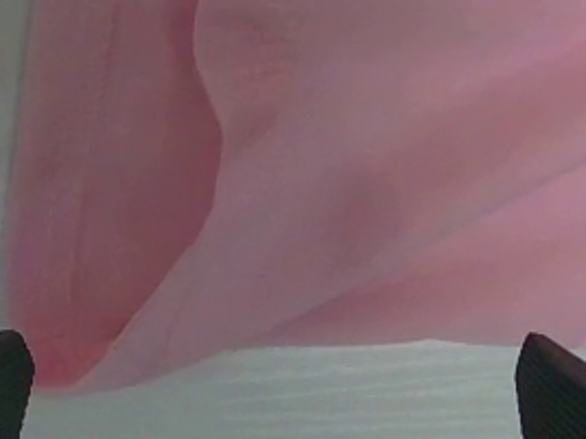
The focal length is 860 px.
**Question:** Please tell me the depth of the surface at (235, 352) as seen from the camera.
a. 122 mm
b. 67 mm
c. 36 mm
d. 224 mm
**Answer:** d

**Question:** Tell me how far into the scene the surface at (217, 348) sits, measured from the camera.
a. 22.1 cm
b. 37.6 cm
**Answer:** a

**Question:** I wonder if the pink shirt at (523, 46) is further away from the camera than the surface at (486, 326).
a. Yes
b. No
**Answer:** b

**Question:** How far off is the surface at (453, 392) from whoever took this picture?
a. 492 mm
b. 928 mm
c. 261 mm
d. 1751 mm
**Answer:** c

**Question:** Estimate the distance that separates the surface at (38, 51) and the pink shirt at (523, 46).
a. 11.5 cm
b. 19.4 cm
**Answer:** a

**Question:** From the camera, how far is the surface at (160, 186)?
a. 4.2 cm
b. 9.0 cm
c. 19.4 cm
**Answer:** c

